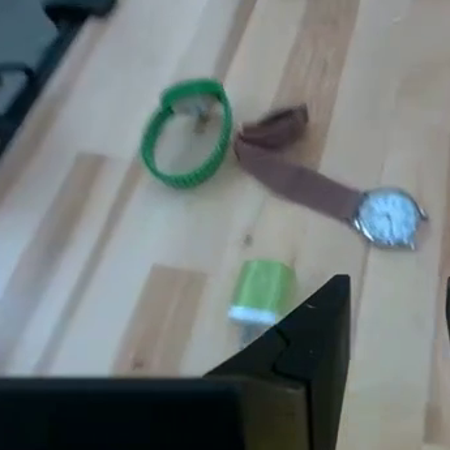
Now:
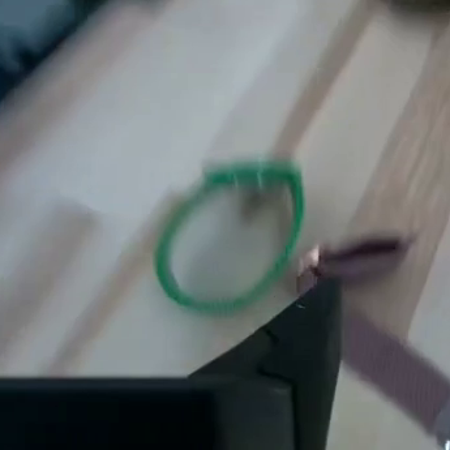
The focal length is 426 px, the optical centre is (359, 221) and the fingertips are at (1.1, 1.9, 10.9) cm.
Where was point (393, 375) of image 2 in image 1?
[307, 191]
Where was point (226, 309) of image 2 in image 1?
[193, 176]
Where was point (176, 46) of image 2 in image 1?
[129, 37]
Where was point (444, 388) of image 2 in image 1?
[344, 191]
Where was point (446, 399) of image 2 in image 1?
[347, 198]
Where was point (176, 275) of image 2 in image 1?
[160, 166]
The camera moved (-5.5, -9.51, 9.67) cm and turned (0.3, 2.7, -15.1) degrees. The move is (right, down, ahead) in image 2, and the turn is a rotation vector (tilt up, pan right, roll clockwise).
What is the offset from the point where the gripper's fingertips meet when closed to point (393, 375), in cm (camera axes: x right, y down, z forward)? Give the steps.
Same point in image 1: (307, 191)
Lens distortion: small
With the camera's turn undone = (307, 191) rotated by (-0.3, -2.7, 15.1) degrees = (296, 178)
Shift in y = 178 − 375 = -197 px
Pixels from centre = 178 − 221 = -43 px
Depth = (focal length × move down − pixels from centre × move ahead) ÷ shift = (426 × (-9.51) − (-43) × 9.67) ÷ (-197) = (-4051.26 − (-415.81)) ÷ (-197) = -3635.45 ÷ (-197) = 18.5 cm
Right of the camera = (x − centre x) × depth ÷ focal length = (393 − 359) × 18.5 ÷ 426 = 1.5 cm
Down from the camera = (y − centre y) × depth ÷ focal length = (375 − 221) × 18.5 ÷ 426 = 6.7 cm
Offset = (right, down, depth) − fingertips = (1.5, 6.7, 18.5) − (1.1, 1.9, 10.9) = (0.4, 4.8, 7.6) cm
Would the fingertips close on that exact spot? no
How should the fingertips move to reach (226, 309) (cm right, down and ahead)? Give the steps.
Same point in image 1: (193, 176)
Lens distortion: small
With the camera's turn undone = (193, 176) rotated by (-0.3, -2.7, 15.1) degrees = (187, 132)
Shift in y = 132 − 309 = -177 px
Pixels from centre = 132 − 221 = -89 px
Depth = (focal length × move down − pixels from centre × move ahead) ÷ shift = (426 × (-9.51) − (-89) × 9.67) ÷ (-177) = (-4051.26 − (-860.63)) ÷ (-177) = -3190.63 ÷ (-177) = 18.0 cm
Right of the camera = (x − centre x) × depth ÷ focal length = (226 − 359) × 18.0 ÷ 426 = -5.6 cm
Down from the camera = (y − centre y) × depth ÷ focal length = (309 − 221) × 18.0 ÷ 426 = 3.7 cm
Offset = (right, down, depth) − fingertips = (-5.6, 3.7, 18.0) − (1.1, 1.9, 10.9) = (-6.7, 1.8, 7.1) cm
Would the fingertips close on that exact spot? no
